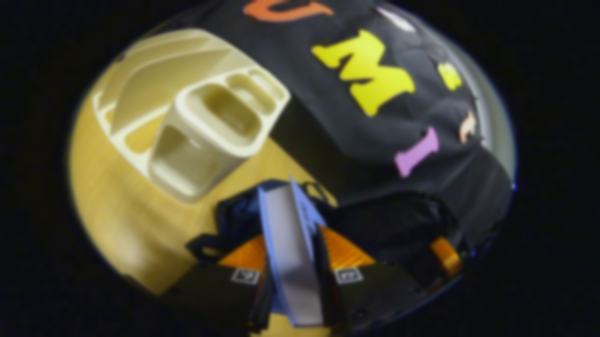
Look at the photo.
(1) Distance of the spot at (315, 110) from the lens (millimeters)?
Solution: approx. 445 mm
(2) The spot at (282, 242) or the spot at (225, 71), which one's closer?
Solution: the spot at (282, 242)
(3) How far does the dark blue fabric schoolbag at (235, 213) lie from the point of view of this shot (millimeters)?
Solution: approx. 186 mm
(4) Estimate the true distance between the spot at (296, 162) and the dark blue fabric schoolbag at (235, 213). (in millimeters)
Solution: approx. 429 mm
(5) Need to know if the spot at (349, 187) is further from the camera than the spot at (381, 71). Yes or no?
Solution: yes
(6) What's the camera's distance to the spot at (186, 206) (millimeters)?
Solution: approx. 159 mm
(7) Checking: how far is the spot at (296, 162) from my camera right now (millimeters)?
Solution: approx. 595 mm
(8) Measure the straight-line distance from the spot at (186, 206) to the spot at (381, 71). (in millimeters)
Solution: approx. 686 mm
